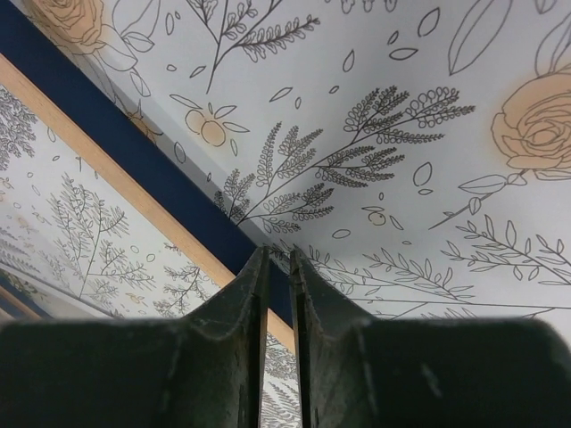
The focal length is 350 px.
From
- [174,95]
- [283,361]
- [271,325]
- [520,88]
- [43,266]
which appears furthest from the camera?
[43,266]

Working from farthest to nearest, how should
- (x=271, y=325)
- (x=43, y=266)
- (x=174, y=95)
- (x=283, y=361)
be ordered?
(x=43, y=266) > (x=283, y=361) > (x=271, y=325) > (x=174, y=95)

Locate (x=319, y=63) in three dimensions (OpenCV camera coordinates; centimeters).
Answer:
(1.0, -4.4, 10.0)

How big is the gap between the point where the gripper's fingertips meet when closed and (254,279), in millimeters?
44

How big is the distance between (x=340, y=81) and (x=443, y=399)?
8.9 cm

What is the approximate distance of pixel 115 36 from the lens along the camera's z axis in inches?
4.80

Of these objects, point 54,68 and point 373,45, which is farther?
point 54,68

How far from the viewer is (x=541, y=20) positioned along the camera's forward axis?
0.248 feet

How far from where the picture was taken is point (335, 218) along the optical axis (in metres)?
0.131

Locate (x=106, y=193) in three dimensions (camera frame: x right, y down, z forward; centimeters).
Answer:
(-9.3, -1.1, 18.3)

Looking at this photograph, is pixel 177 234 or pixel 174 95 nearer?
pixel 174 95

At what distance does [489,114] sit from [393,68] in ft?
0.091

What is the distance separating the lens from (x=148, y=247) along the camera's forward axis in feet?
0.651

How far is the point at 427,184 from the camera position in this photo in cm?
10.8

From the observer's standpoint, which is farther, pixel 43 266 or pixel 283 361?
pixel 43 266

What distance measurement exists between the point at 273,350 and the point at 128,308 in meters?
0.123

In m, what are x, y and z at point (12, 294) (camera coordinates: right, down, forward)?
(-0.287, 0.084, 0.366)

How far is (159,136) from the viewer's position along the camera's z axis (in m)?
0.143

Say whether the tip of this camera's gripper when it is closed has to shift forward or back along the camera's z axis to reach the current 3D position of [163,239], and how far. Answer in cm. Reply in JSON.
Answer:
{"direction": "forward", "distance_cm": 3.8}

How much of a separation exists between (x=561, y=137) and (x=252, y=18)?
8.8 centimetres

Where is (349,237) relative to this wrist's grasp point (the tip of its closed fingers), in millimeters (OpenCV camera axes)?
(27, -9, -15)

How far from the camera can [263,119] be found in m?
0.118

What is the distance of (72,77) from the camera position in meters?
0.138

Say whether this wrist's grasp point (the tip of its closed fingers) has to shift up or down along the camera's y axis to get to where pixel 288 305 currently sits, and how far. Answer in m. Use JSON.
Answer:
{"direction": "down", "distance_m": 0.023}

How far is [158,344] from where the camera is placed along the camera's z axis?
0.033 meters

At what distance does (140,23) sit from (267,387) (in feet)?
0.761

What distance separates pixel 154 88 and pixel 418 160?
3.80 inches
